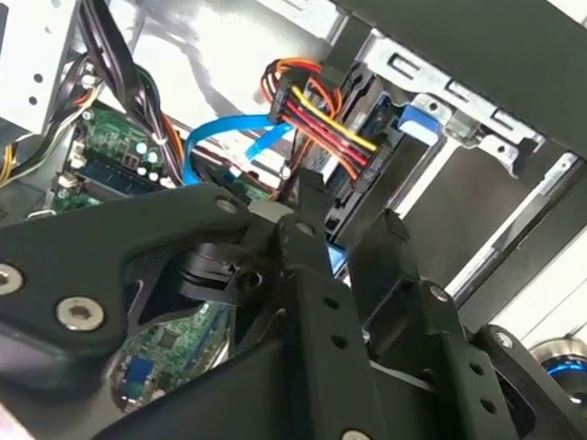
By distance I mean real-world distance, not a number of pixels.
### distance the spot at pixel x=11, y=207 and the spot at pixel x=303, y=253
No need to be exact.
334 mm

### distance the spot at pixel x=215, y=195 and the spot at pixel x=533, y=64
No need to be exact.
128 mm

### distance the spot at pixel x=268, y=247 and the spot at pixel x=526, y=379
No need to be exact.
66 mm

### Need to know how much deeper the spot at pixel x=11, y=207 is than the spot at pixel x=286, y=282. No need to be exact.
267 mm

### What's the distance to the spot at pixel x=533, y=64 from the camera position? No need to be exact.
168 mm

